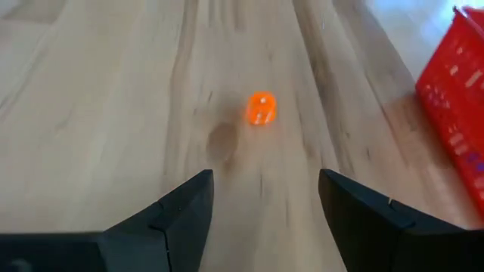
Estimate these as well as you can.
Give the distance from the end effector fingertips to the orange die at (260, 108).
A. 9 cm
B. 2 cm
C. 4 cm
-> C. 4 cm
